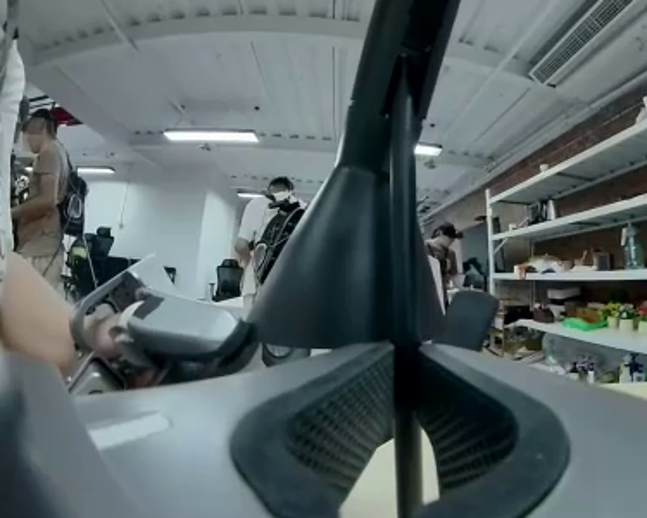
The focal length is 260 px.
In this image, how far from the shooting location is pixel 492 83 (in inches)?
68.36

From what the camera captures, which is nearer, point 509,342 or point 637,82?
point 637,82

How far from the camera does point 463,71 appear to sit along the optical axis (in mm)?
1707

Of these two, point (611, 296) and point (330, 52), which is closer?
point (611, 296)

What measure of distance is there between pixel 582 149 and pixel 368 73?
2835mm

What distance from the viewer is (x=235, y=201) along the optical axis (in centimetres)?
566.5

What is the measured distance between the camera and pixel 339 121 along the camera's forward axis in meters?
2.969

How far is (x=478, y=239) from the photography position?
334.1 centimetres

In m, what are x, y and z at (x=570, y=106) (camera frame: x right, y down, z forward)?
(2.207, -1.413, 1.422)

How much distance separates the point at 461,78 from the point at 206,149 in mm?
3408

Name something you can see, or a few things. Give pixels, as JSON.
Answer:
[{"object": "thin stem", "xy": [406, 489]}]

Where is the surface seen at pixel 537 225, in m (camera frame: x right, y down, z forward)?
(1.671, -0.228, 1.587)

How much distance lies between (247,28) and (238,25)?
0.091m

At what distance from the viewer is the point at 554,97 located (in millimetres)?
1587

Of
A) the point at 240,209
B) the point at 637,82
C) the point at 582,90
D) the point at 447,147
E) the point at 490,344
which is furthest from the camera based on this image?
the point at 240,209

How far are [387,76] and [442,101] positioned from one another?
284.5cm

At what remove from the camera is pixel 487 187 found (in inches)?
131.33

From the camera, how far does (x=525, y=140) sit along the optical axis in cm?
239.3
